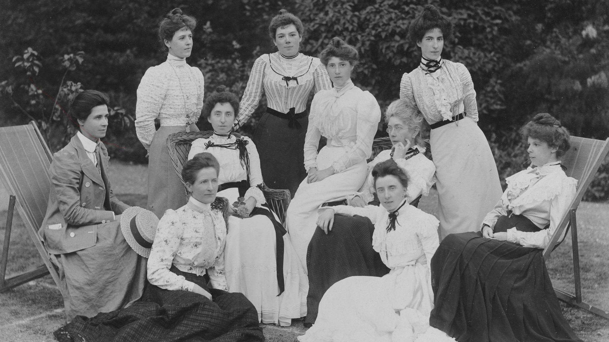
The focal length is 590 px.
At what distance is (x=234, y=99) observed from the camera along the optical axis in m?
4.27

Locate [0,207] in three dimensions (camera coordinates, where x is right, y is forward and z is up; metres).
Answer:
(-4.28, 8.25, -0.52)

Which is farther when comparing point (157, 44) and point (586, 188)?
point (157, 44)

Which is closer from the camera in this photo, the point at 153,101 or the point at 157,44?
the point at 153,101

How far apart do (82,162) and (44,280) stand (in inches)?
59.5

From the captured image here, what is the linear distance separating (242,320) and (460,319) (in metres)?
1.24

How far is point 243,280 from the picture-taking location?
13.1 ft

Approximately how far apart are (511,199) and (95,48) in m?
8.53

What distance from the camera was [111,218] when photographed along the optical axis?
3928 mm

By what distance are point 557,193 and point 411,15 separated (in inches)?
171

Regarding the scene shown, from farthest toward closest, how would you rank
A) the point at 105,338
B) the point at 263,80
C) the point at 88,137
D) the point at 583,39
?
the point at 583,39, the point at 263,80, the point at 88,137, the point at 105,338

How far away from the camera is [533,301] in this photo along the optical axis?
3277mm

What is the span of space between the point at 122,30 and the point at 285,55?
256 inches

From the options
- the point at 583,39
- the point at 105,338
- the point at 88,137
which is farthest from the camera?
the point at 583,39

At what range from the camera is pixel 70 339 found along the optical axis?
132 inches

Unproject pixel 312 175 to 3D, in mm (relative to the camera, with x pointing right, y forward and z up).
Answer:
(57, 4375, -30)

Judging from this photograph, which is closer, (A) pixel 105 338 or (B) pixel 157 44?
(A) pixel 105 338

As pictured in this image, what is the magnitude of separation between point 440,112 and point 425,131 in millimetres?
281

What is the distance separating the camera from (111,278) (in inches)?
149

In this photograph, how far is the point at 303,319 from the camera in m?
3.99

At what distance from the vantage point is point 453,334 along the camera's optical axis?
10.7ft

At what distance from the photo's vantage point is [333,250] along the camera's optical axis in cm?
380

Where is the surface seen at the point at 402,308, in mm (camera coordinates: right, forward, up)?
(562, 3352, -790)
